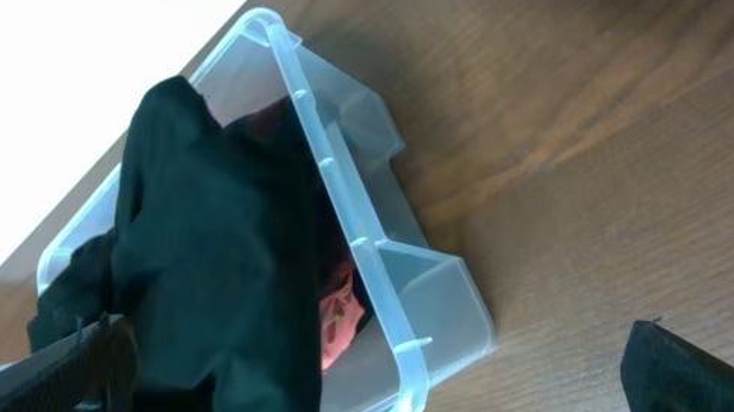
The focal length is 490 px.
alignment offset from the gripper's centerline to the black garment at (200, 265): 10.9 cm left and 9.9 cm down
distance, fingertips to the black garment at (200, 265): 22.7 cm
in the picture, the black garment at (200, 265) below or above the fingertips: above
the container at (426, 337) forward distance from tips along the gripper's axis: 12.3 cm
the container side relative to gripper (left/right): right
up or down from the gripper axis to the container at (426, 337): down
